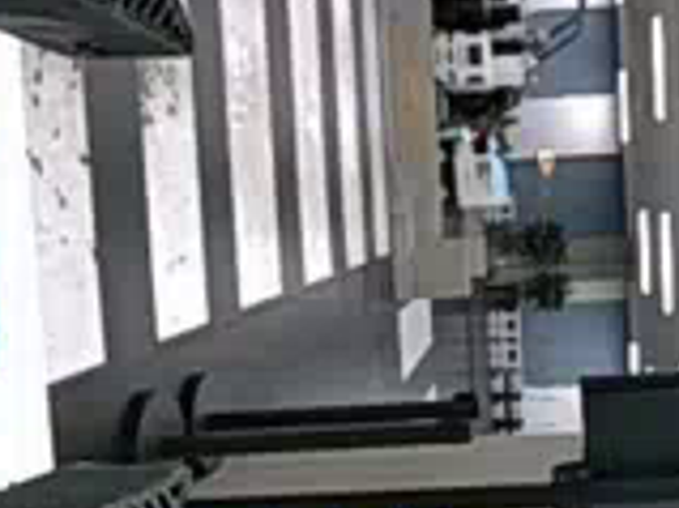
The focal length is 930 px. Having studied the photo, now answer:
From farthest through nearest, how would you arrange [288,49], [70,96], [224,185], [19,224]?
[288,49] → [224,185] → [70,96] → [19,224]

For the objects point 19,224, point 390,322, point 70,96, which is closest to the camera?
point 19,224

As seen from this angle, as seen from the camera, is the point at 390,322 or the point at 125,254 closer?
the point at 125,254

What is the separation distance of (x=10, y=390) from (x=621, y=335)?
11.465m

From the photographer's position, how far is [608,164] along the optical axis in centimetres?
1119.3

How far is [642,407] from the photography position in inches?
65.13

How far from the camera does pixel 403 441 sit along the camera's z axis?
2449mm

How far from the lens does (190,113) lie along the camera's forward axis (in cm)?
298.3

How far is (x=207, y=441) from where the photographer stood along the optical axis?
8.503 ft

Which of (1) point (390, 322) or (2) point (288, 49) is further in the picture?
(1) point (390, 322)

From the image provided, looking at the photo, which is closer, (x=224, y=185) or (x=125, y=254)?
(x=125, y=254)

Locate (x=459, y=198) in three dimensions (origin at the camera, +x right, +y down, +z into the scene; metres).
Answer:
(1.140, -0.520, 8.611)

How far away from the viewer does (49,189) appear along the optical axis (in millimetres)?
2180

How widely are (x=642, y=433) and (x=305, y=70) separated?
3.087 m

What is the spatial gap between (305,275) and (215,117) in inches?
44.42

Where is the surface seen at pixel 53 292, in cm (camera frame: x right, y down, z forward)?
(-61.0, 8.5, 216.5)

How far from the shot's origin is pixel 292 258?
3983 mm

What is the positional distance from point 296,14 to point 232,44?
0.919 m

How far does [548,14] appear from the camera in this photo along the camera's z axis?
10826 mm

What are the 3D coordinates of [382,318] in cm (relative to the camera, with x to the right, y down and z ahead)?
(28.6, 39.8, 578.5)

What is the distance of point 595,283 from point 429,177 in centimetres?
517.1

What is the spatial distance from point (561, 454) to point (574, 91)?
30.781 feet

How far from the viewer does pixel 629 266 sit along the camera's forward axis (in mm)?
11125
